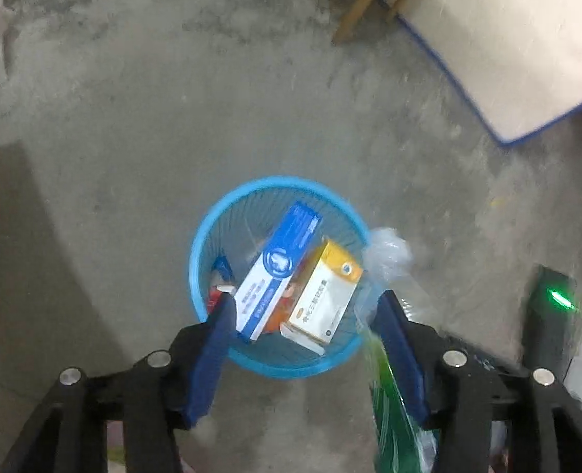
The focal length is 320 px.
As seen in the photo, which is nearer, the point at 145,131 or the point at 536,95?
the point at 145,131

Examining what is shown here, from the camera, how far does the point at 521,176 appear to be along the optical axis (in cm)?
98.8

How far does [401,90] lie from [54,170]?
0.933 m

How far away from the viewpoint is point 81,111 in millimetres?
533

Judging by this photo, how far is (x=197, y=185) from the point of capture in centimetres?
58.6

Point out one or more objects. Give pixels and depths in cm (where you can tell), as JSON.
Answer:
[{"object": "blue box", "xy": [281, 264], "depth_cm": 38.1}, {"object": "yellow box", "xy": [322, 300], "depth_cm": 38.9}, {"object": "bottle", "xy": [389, 388]}]

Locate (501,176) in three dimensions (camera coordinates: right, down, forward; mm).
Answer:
(739, -205, 926)

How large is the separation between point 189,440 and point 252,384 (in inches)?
6.57

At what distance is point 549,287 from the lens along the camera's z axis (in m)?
0.156

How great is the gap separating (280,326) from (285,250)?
0.094 metres

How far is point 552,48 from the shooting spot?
1.974 feet

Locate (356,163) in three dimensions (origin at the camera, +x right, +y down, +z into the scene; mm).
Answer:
(153, -169, 716)

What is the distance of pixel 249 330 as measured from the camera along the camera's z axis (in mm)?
347

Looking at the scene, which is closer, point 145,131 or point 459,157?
point 145,131

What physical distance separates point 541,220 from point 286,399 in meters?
1.163

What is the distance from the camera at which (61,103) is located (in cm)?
51.8

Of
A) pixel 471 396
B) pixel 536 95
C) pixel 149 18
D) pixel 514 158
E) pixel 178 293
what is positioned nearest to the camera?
pixel 471 396

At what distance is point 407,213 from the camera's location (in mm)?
734
